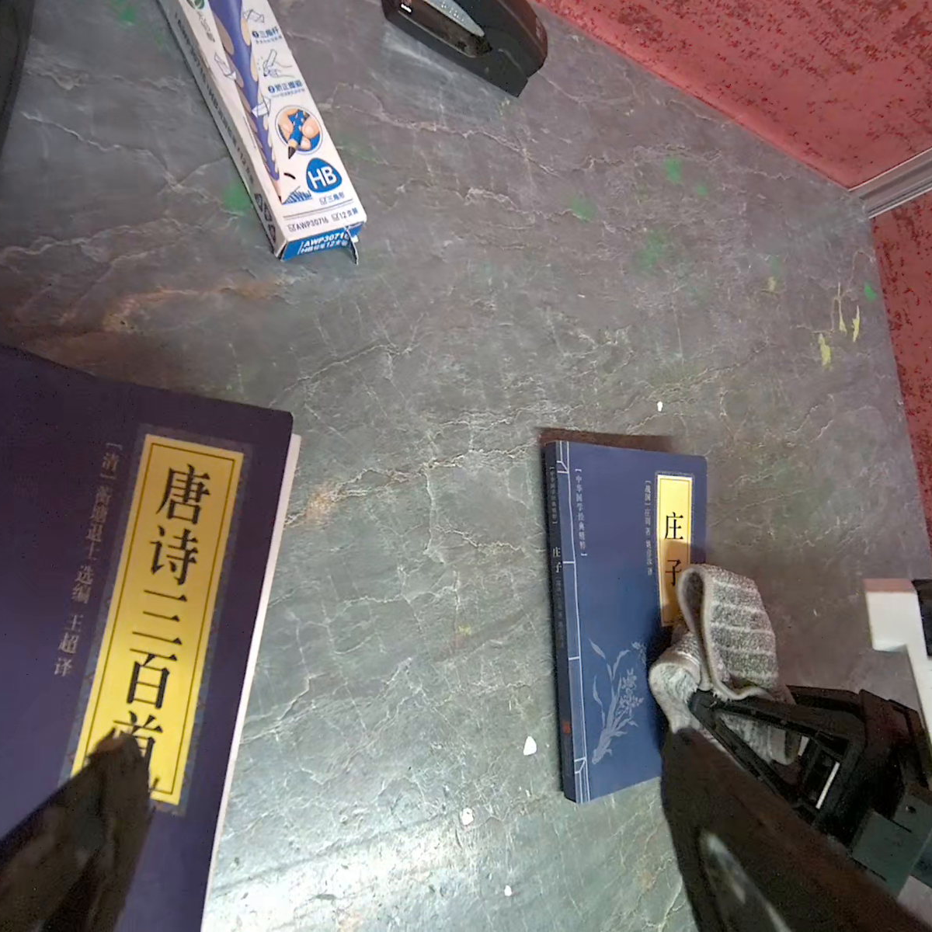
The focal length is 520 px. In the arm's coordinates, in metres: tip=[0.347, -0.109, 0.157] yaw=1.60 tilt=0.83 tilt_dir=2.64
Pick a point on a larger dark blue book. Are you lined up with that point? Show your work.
Larger dark blue book: at (626, 499)
Spot straight below the gripper: (236, 663)
Error right in the image: about 0.235 m
Error up in the image: about 0.079 m
Image right, in the arm's axes = (cos(yaw), sin(yaw)) = (cos(1.60), sin(1.60)) = (-0.029, 1.000)
Image up, in the arm's axes = (-sin(yaw), cos(yaw)) = (-1.000, -0.029)
Move = error right * image right + error up * image up = 0.235 * (-0.029, 1.000) + 0.079 * (-1.000, -0.029) = (-0.086, 0.233) m
Target = tip + move = (0.347, -0.109) + (-0.086, 0.233) = (0.261, 0.124) m
Distance to move = sqrt((-0.086)^2 + 0.233^2) = 0.248 m
Lined up (within 0.02 m)? 0.248 >= 0.02, so no
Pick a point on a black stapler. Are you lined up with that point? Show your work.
Black stapler: at (486, 33)
Spot straight below the gripper: (236, 663)
Error right in the image: about 0.121 m
Error up in the image: about 0.340 m
Image right, in the arm's axes = (cos(yaw), sin(yaw)) = (cos(1.60), sin(1.60)) = (-0.029, 1.000)
Image up, in the arm's axes = (-sin(yaw), cos(yaw)) = (-1.000, -0.029)
Move = error right * image right + error up * image up = 0.121 * (-0.029, 1.000) + 0.340 * (-1.000, -0.029) = (-0.344, 0.111) m
Target = tip + move = (0.347, -0.109) + (-0.344, 0.111) = (0.003, 0.002) m
Distance to move = sqrt((-0.344)^2 + 0.111^2) = 0.361 m
Lined up (within 0.02 m)? 0.361 >= 0.02, so no
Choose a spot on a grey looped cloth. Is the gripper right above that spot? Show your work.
Grey looped cloth: at (719, 655)
Spot straight below the gripper: (236, 663)
Error right in the image: about 0.279 m
Error up in the image: about -0.010 m
Image right, in the arm's axes = (cos(yaw), sin(yaw)) = (cos(1.60), sin(1.60)) = (-0.029, 1.000)
Image up, in the arm's axes = (-sin(yaw), cos(yaw)) = (-1.000, -0.029)
Move = error right * image right + error up * image up = 0.279 * (-0.029, 1.000) + (-0.010) * (-1.000, -0.029) = (0.002, 0.279) m
Target = tip + move = (0.347, -0.109) + (0.002, 0.279) = (0.349, 0.170) m
Distance to move = sqrt(0.002^2 + 0.279^2) = 0.279 m
Lined up (within 0.02 m)? 0.279 >= 0.02, so no
